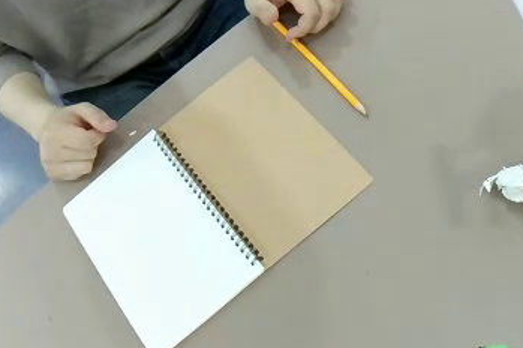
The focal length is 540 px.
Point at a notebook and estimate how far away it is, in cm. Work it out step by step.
Position in the image: (218, 191)
Edges: (107, 285), (309, 116)
Apparent span = √((309 - 107)² + (285 - 116)²) = 263 px
Real span ≈ 27.8 cm
Distance = focal length × real span / apparent span = 540 × 27.8 / 263 = 57.1 cm
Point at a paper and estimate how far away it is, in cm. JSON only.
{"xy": [522, 183], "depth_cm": 46.8}
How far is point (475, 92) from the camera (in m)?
0.54
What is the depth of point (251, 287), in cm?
51.7
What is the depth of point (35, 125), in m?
0.62
